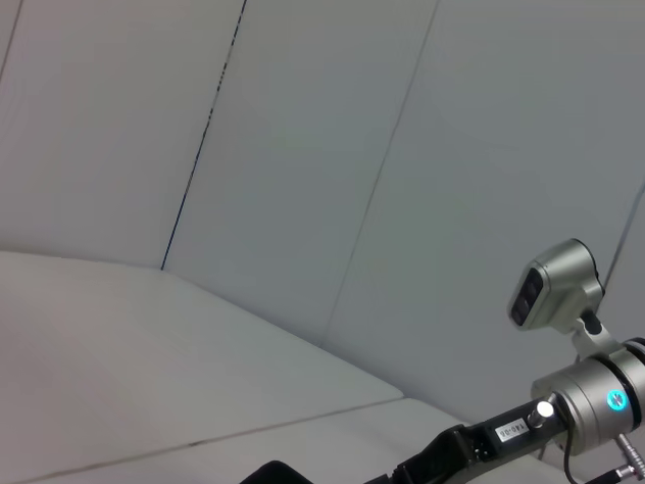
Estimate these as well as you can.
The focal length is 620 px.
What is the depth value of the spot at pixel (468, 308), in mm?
~930 mm

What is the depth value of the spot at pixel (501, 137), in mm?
~932 mm

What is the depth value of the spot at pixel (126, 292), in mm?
~957 mm

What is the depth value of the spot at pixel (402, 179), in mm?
~1006 mm

